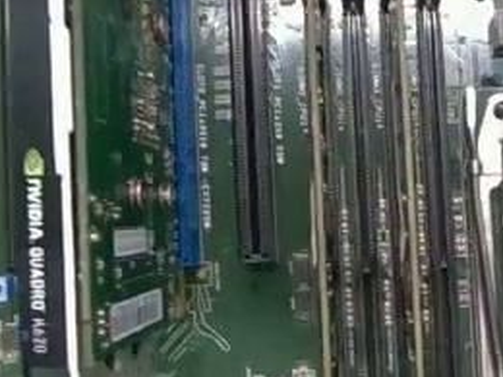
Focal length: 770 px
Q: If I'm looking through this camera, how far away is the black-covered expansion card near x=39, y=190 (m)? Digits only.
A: 0.146
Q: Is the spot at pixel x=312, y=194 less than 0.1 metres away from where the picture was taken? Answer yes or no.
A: no
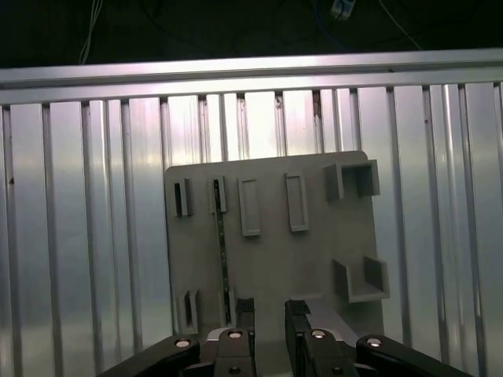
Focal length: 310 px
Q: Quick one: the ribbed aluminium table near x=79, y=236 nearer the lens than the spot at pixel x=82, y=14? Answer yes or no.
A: yes
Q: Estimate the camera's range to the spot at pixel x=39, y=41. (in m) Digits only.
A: 1.117
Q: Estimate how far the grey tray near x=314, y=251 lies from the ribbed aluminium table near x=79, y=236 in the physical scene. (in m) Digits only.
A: 0.237
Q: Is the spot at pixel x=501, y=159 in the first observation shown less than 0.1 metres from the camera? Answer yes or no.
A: no
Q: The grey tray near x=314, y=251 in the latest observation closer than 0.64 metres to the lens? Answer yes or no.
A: yes
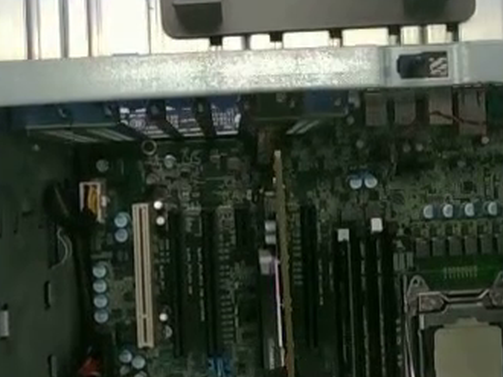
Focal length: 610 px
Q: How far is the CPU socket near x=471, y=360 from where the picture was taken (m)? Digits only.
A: 0.375
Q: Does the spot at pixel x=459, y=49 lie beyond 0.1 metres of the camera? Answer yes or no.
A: yes
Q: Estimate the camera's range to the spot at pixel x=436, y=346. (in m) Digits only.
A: 0.375
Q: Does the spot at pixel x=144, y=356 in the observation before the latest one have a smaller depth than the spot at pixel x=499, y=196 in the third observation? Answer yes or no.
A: yes
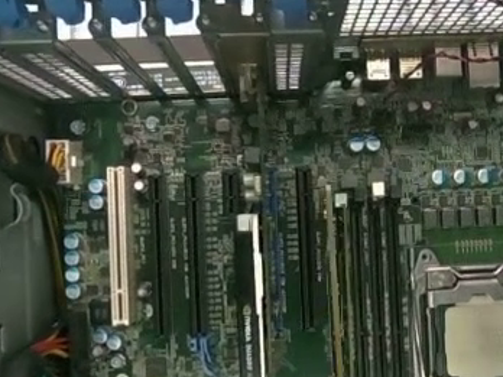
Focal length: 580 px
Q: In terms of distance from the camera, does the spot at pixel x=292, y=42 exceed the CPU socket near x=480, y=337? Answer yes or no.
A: no
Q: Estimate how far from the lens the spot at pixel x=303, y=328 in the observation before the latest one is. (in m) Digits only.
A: 0.375
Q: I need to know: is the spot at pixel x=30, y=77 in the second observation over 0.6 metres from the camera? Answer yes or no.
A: no
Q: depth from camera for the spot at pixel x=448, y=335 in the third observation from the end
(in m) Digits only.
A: 0.323
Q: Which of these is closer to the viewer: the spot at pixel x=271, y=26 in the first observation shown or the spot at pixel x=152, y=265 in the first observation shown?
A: spot at pixel x=152, y=265 in the first observation shown
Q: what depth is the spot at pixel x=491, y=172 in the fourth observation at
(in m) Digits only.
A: 0.316
